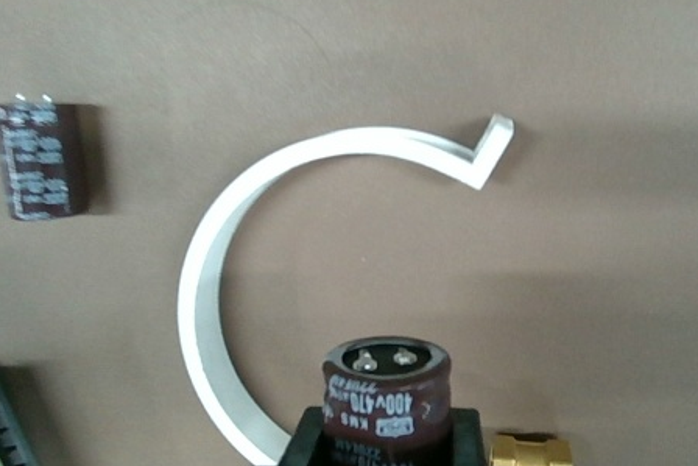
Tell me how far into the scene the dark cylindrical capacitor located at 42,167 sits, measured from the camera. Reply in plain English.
From the lens, the dark cylindrical capacitor located at 42,167 is about 23.8 centimeters away.
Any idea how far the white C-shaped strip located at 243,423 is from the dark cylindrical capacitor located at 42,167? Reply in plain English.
The distance of the white C-shaped strip located at 243,423 from the dark cylindrical capacitor located at 42,167 is about 13.4 centimeters.
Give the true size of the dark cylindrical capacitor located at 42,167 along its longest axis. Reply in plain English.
The maximum extent of the dark cylindrical capacitor located at 42,167 is roughly 4.6 centimeters.
